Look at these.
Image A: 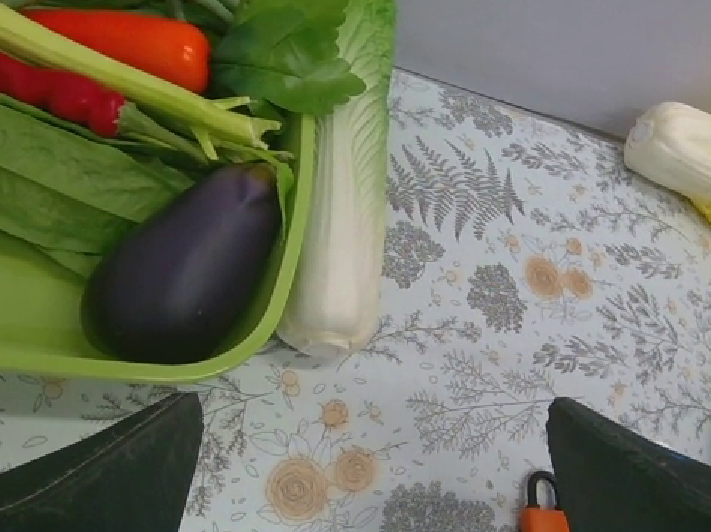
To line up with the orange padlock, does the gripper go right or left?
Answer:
right
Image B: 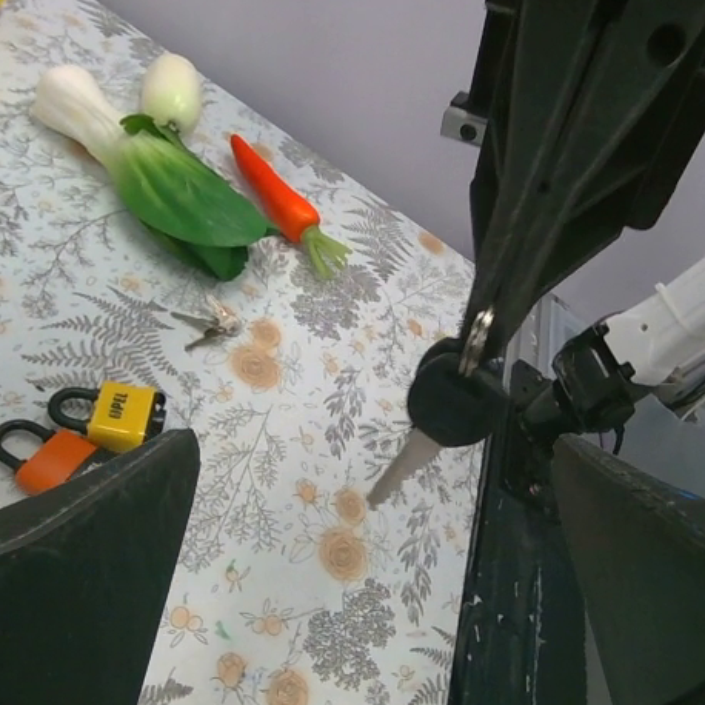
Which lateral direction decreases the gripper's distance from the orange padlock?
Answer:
left
